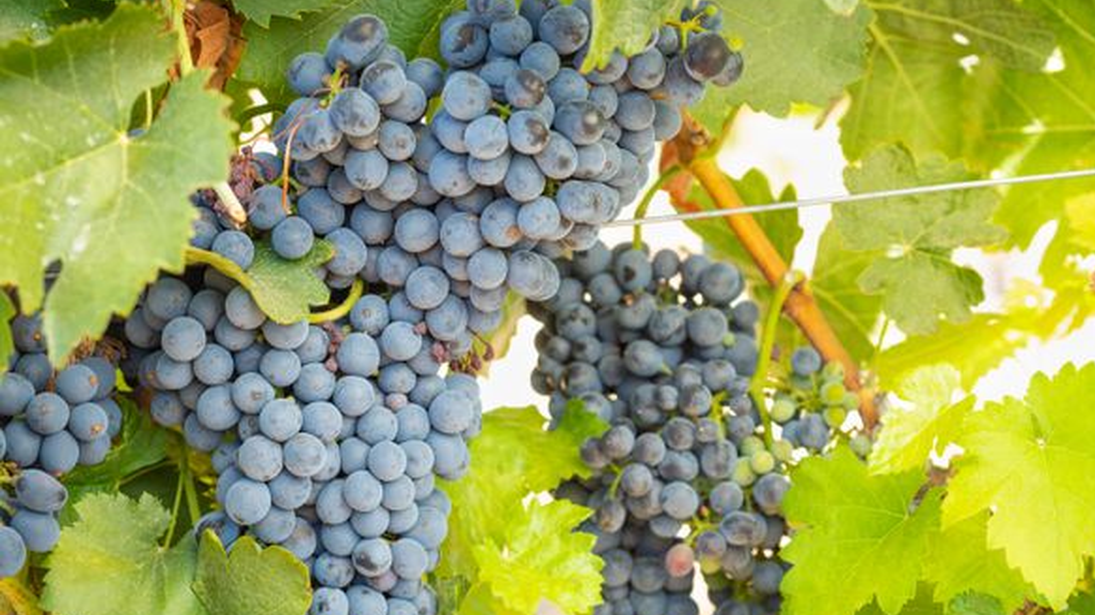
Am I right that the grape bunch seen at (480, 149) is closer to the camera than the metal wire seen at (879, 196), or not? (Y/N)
Y

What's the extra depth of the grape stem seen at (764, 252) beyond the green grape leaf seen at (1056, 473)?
Around 13.9 centimeters, I think.

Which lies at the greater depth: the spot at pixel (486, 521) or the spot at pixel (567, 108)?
It's the spot at pixel (486, 521).

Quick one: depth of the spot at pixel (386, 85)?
68.5 centimeters.

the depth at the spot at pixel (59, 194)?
Roughly 61.6 centimeters from the viewpoint.

